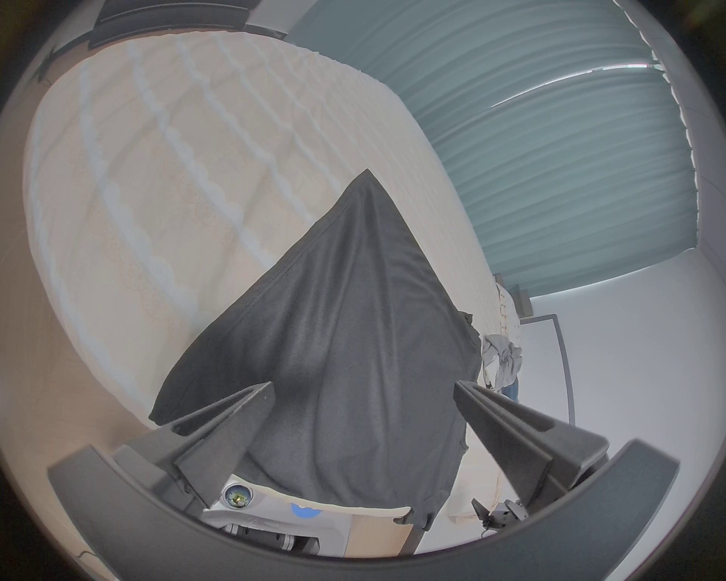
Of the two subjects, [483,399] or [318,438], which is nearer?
[483,399]

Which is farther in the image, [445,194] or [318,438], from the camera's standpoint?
[445,194]

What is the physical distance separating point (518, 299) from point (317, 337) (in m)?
2.133

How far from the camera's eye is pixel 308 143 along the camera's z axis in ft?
0.774

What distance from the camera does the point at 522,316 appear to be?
1.534m

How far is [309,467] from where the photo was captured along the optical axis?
0.138 metres

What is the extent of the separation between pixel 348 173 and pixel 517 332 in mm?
1579

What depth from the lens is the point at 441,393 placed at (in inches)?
13.42

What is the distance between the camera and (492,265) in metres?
1.620

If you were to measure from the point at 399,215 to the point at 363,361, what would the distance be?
0.270 metres

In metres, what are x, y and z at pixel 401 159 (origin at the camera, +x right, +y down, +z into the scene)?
(0.116, -0.376, 0.493)

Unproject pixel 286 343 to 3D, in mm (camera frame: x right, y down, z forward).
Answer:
(-63, 44, 156)

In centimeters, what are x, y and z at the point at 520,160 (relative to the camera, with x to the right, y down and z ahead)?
(111.7, -92.0, 97.6)

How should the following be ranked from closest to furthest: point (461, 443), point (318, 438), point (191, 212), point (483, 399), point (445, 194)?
point (483, 399) → point (191, 212) → point (318, 438) → point (461, 443) → point (445, 194)

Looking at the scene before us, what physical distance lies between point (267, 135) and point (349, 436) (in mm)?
358

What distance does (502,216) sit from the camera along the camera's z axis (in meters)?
1.294

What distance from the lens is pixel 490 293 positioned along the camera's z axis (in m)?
1.097

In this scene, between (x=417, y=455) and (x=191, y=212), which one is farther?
(x=417, y=455)

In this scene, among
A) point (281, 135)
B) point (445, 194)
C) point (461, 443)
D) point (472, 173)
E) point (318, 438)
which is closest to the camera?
point (318, 438)

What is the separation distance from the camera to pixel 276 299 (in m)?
0.160

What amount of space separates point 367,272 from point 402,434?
230mm

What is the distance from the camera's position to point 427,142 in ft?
3.079

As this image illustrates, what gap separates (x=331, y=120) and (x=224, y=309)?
1.238 ft
